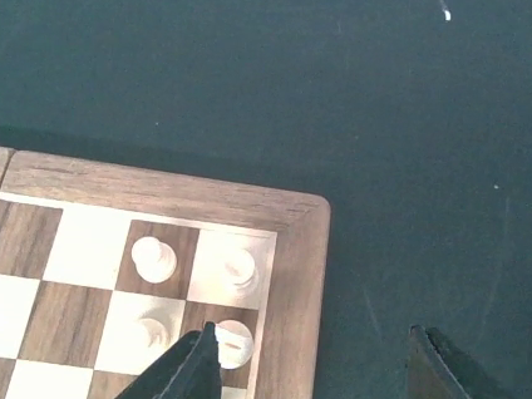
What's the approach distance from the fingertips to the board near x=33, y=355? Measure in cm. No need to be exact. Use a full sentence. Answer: In the pointing direction, the distance still to close between the jaws and the board near x=33, y=355 is 7 centimeters.
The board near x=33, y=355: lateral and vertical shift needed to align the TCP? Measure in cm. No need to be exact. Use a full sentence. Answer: You point straight at the board near x=33, y=355 after moving 11 centimeters left and 7 centimeters down.
